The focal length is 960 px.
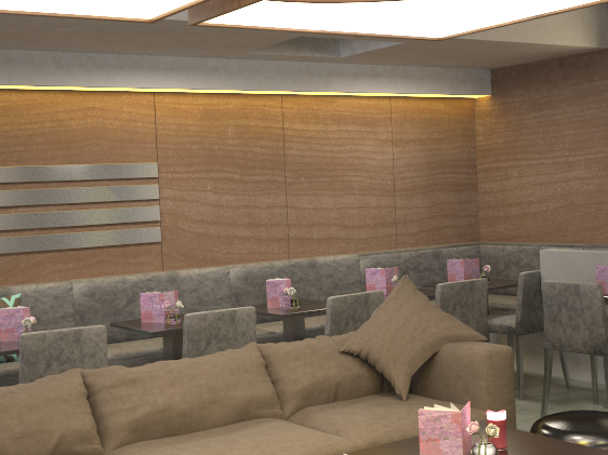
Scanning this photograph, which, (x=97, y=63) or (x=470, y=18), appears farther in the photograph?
(x=97, y=63)

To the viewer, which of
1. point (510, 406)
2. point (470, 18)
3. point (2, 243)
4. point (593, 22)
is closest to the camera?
point (470, 18)

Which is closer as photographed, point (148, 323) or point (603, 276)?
point (148, 323)

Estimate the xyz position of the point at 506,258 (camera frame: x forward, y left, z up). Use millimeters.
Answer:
(7156, -1505, -232)

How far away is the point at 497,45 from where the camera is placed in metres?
6.13

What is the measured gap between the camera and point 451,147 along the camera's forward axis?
24.4 feet

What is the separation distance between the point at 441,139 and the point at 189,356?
353 cm

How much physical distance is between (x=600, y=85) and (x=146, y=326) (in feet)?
11.9

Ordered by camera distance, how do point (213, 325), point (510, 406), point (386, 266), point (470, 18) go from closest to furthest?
point (470, 18) < point (510, 406) < point (213, 325) < point (386, 266)

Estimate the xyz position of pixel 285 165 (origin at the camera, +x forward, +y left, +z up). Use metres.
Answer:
(6.57, 0.13, 0.42)

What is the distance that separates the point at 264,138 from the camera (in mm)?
6463

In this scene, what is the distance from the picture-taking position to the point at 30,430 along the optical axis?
334cm

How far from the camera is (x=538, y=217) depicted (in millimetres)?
7117

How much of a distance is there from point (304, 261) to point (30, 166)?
1936 mm

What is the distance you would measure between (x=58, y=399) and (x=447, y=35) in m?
2.04

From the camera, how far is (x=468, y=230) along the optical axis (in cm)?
755

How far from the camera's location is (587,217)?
6749 mm

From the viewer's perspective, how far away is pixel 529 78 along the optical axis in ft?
23.3

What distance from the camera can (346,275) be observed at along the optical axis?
6.65 m

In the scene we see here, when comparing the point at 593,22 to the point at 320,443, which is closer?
the point at 320,443

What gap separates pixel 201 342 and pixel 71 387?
1075mm

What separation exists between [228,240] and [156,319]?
1.37 metres

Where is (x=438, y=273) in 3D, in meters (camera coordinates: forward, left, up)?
(7.13, -1.00, -0.34)
